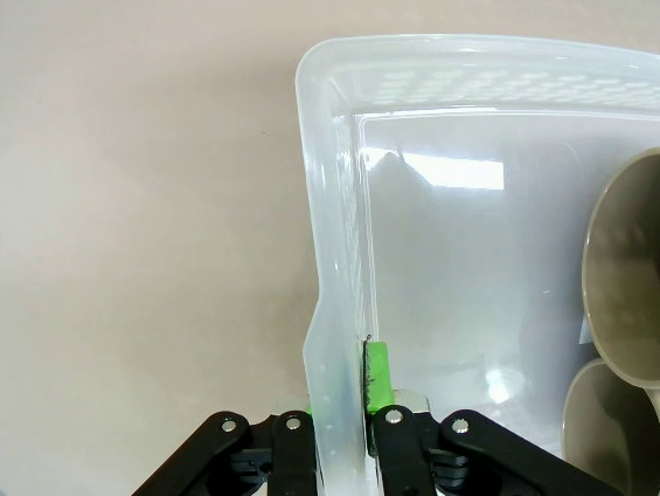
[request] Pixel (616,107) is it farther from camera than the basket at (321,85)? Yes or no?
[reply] yes
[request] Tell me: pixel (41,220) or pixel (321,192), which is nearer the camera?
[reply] pixel (321,192)
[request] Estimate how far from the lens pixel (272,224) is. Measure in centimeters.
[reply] 19.4 centimeters
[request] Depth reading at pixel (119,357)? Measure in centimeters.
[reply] 22.8 centimeters
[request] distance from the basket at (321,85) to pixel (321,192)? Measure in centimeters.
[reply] 3.0 centimeters
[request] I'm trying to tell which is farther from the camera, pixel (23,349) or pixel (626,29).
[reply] pixel (23,349)
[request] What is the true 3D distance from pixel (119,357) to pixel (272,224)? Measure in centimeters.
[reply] 13.1 centimeters
